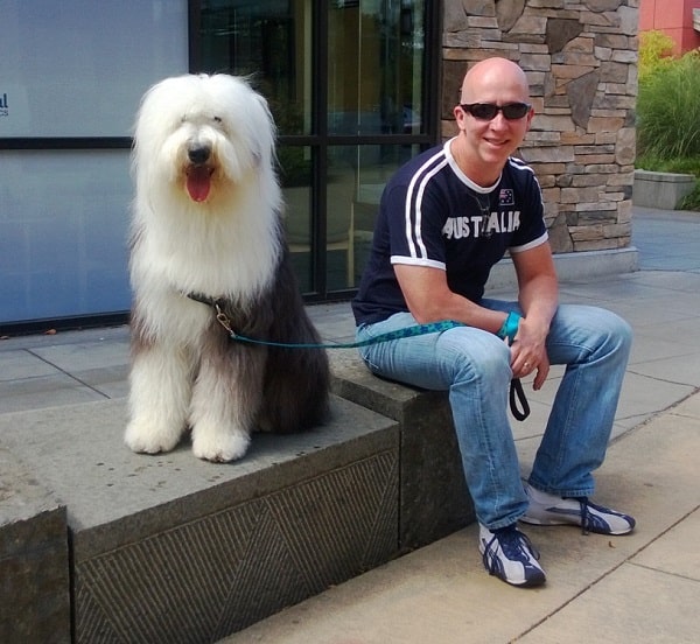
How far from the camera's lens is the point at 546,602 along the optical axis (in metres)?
3.11

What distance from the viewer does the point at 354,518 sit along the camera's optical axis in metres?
3.28

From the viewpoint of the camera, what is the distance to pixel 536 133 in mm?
8547

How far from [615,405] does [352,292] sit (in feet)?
14.9

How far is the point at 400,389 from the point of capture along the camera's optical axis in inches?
138

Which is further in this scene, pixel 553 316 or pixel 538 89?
pixel 538 89

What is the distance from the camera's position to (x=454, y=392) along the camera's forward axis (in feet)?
10.3

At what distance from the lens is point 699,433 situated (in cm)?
484

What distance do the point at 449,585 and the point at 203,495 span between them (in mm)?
981

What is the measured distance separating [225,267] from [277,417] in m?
0.62

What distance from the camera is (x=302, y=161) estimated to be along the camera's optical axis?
7520 millimetres

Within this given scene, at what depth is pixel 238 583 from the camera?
9.59 feet

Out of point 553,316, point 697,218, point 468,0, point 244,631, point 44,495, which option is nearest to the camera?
point 44,495

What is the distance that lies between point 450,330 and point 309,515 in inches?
30.0

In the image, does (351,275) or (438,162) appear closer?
(438,162)

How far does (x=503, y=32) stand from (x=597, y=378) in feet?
17.6

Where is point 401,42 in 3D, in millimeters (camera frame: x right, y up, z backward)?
(427, 2300, -7906)

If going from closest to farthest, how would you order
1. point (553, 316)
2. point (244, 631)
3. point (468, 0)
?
1. point (244, 631)
2. point (553, 316)
3. point (468, 0)

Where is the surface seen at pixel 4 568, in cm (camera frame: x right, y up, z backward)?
(-83, -60, -232)

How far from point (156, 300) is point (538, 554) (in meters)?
1.60

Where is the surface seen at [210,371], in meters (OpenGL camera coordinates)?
(-0.42, -0.15, -2.87)

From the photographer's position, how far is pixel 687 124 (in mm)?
17484
